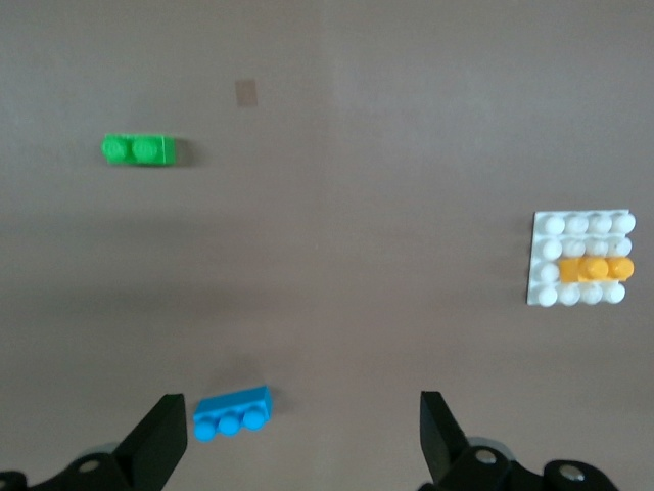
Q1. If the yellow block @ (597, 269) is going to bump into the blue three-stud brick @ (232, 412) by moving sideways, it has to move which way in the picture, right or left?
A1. left

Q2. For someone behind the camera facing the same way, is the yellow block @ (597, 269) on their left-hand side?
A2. no

